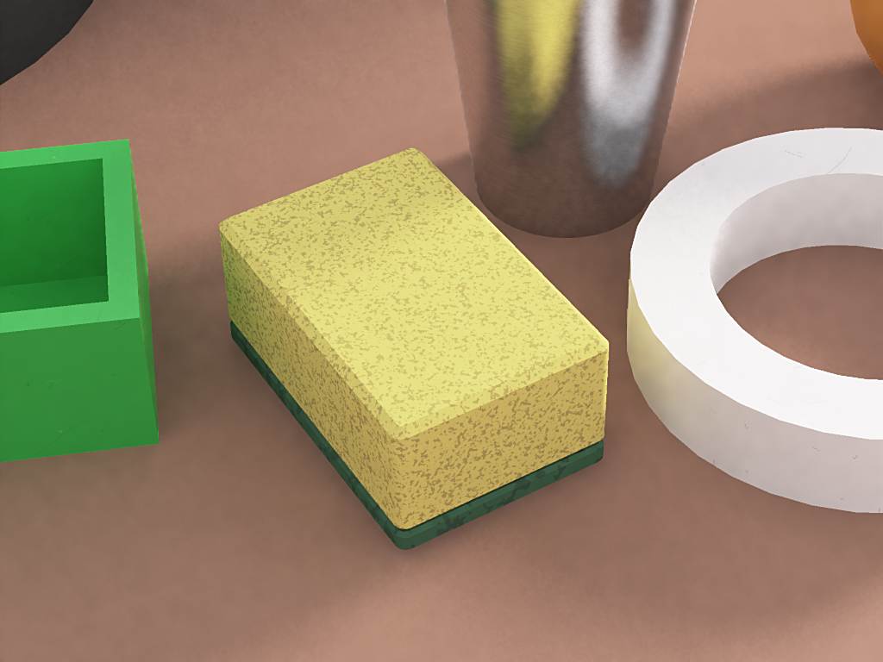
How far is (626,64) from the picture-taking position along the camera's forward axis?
50.4 cm

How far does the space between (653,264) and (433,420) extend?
0.086 metres

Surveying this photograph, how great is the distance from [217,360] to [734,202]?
0.135 m

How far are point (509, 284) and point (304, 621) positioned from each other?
9.0 cm

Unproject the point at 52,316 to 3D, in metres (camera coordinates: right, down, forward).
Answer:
(-0.088, -0.003, 0.468)

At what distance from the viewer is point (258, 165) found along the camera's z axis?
1.881ft

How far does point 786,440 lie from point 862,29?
152mm

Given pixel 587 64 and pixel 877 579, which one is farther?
pixel 587 64

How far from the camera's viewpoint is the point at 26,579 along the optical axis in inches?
18.28

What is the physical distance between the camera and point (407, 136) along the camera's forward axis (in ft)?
1.909

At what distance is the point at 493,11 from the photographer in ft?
1.629

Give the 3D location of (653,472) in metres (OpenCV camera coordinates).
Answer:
(0.050, 0.033, 0.485)

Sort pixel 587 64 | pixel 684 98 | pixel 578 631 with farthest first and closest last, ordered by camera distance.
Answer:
pixel 684 98 > pixel 587 64 > pixel 578 631

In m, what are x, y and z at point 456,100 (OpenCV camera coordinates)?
(0.004, -0.066, 0.594)

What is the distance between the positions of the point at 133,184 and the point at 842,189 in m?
0.180

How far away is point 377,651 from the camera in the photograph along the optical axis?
44.8 centimetres

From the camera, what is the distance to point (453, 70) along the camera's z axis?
605 mm

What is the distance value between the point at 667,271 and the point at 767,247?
4.9cm

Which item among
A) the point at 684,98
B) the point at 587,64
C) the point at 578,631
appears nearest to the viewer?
the point at 578,631

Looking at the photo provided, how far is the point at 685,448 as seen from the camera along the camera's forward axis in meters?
0.491

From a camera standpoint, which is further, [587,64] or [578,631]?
[587,64]

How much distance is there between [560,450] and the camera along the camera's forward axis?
1.562 ft
